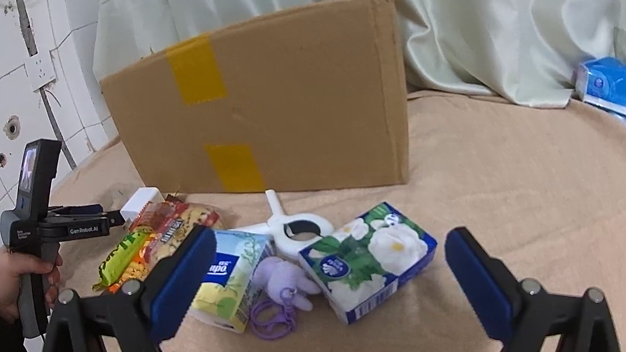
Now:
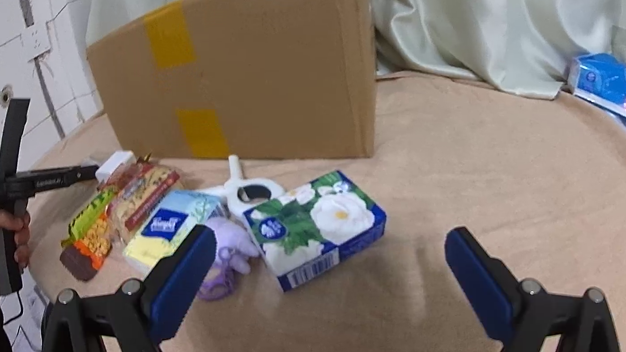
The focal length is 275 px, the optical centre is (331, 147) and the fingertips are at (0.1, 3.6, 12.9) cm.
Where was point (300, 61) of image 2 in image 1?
[338, 94]
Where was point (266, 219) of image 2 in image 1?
[326, 258]
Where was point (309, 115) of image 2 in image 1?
[348, 147]
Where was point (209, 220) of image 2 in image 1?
[261, 262]
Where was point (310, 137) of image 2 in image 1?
[348, 168]
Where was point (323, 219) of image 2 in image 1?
[380, 252]
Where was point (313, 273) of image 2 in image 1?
[375, 303]
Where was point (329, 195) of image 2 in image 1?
[382, 228]
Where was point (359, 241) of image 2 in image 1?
[414, 269]
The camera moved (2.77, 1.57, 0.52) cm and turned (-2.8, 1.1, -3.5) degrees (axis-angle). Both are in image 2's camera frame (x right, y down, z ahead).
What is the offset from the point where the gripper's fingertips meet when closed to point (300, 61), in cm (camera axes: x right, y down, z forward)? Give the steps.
In image 1: (338, 94)
Lens distortion: too large to triangulate
Estimated depth ≈ 19.5 cm
Right of the camera ≈ -2.3 cm
Down from the camera ≈ -6.4 cm
From the fingertips = (right, down, depth) − fingertips = (-2.3, -6.4, 19.5) − (0.1, 3.6, 12.9) = (-2.4, -10.0, 6.6) cm
Between the fingers? no
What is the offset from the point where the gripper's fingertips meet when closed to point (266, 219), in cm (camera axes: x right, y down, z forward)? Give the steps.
In image 1: (326, 258)
Lens distortion: small
With the camera's turn undone = (326, 258) rotated by (2.8, -1.1, 3.5) degrees = (315, 242)
Shift in x = 315 − 266 = 49 px
Pixels from centre = 315 − 331 = -16 px
Depth = (focal length × move right − pixels from centre × move ahead) / shift = (275 × 2.77 − (-16) × 0.52) / 49 = (761.75 − (-8.32)) / 49 = 770.07 / 49 = 15.7 cm
Right of the camera ≈ -3.9 cm
Down from the camera ≈ 4.3 cm
From the fingertips = (right, down, depth) − fingertips = (-3.9, 4.3, 15.7) − (0.1, 3.6, 12.9) = (-4.0, 0.7, 2.8) cm
Between the fingers? no
